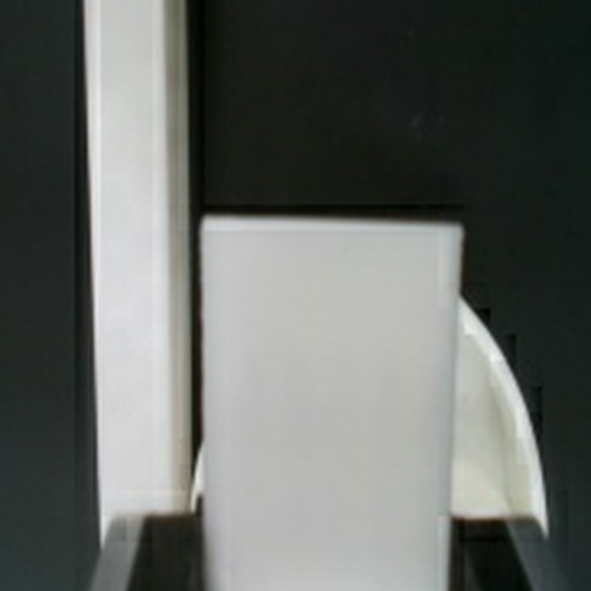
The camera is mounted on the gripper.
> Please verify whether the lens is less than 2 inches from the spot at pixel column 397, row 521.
no
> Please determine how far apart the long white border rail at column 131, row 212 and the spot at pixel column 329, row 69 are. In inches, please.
2.6
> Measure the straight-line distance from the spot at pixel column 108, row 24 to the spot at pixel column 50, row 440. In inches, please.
3.5
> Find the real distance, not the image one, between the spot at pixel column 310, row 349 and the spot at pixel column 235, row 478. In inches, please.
0.6
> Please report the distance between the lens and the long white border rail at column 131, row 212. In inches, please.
5.3
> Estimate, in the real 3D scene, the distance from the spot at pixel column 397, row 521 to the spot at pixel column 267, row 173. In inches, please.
3.9
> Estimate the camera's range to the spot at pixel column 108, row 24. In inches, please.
5.1
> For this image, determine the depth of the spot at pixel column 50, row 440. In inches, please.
6.9
